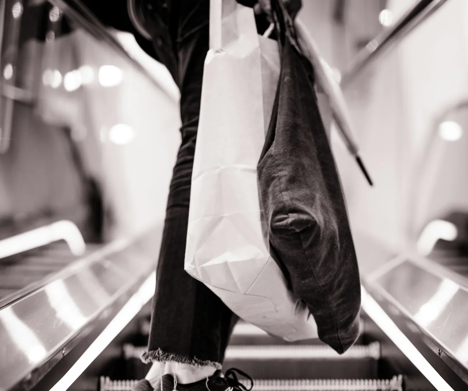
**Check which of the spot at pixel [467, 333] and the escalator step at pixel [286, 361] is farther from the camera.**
The escalator step at pixel [286, 361] is more distant.

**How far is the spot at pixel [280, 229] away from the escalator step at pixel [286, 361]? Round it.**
~0.9 meters

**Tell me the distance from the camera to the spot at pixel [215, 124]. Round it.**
Estimated at 1.7 meters.

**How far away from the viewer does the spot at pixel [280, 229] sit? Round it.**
Depth: 1.5 meters.

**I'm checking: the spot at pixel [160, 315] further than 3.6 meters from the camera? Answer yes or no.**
no

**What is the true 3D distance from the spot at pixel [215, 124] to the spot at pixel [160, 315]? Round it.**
They're about 0.5 meters apart.

